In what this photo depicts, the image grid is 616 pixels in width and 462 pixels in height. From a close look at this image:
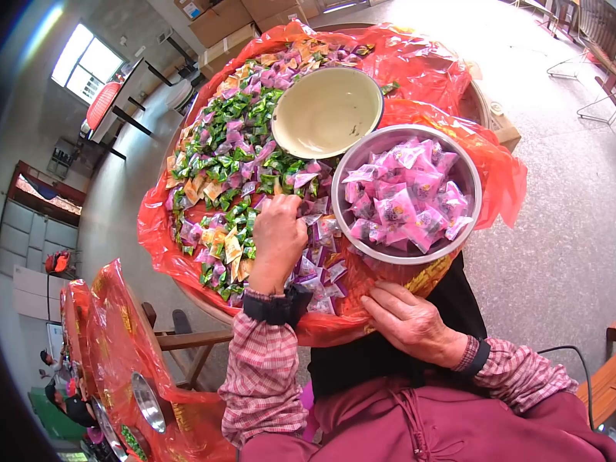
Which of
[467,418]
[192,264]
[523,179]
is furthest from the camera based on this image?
[192,264]

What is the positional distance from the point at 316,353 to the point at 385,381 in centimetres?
22.1

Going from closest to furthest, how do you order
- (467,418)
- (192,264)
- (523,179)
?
(467,418), (523,179), (192,264)

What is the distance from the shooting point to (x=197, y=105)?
2.171 feet

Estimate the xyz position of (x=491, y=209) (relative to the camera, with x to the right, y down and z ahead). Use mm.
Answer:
(319, -39, 323)

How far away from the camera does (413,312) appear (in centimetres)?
26.0

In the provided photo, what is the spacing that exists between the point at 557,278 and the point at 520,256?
24.3 centimetres

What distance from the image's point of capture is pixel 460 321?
33.2cm

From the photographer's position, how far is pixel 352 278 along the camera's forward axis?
0.359 metres

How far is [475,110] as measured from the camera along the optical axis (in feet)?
1.110

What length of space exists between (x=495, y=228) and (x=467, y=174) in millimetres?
741

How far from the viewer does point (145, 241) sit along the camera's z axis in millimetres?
507

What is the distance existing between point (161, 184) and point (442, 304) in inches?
29.90

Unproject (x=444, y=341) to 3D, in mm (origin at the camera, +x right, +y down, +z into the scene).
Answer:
(177, 150, 253)

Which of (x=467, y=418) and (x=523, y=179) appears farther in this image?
(x=523, y=179)

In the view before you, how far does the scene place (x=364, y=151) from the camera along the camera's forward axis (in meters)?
0.360

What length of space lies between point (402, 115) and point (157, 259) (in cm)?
62.8

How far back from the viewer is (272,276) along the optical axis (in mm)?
278

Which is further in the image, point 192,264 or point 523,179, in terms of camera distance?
point 192,264

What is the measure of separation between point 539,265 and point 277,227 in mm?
1085

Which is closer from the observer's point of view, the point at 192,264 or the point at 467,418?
the point at 467,418

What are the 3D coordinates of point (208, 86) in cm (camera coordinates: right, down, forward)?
(-36.0, -48.8, 64.9)

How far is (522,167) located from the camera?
0.266 meters
